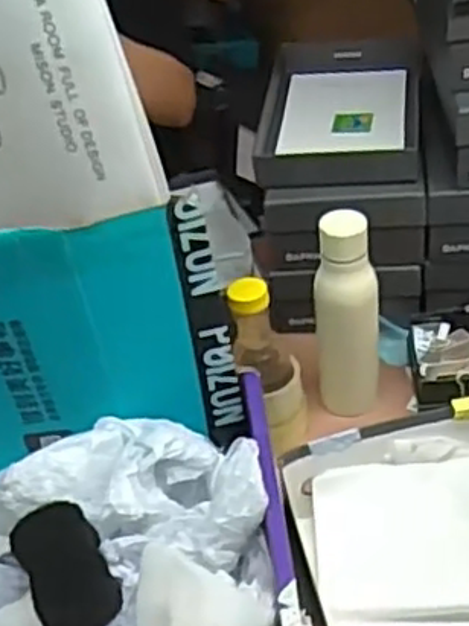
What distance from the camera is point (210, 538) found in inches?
28.25

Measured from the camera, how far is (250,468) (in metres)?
0.720

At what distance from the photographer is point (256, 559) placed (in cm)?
72.5

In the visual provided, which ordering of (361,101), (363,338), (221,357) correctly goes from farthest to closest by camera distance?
(361,101)
(363,338)
(221,357)

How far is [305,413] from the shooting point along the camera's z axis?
38.23 inches

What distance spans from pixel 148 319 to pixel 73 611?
0.826 feet

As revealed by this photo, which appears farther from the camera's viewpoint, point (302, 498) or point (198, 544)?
point (302, 498)

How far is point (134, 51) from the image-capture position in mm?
1149

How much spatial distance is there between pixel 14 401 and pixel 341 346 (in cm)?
34.6

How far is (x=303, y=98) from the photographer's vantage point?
1155 millimetres

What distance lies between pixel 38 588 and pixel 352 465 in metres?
0.323

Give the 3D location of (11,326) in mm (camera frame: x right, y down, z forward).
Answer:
(-187, 13, 766)

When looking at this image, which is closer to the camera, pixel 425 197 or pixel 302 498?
pixel 302 498

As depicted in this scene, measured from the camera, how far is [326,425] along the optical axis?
0.986 metres

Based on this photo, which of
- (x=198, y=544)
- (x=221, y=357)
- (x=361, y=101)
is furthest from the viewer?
(x=361, y=101)

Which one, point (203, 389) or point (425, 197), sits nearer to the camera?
point (203, 389)

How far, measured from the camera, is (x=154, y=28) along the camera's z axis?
1492mm

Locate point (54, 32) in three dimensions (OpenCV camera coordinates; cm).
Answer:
(-12.2, -19.0, 64.2)

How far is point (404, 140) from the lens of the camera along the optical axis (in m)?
1.075

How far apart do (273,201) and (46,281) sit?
1.105 feet

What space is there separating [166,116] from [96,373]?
50.7 centimetres

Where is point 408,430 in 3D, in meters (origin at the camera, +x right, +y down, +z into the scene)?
(0.170, 0.114, 0.848)

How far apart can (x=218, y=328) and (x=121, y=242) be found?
125 mm
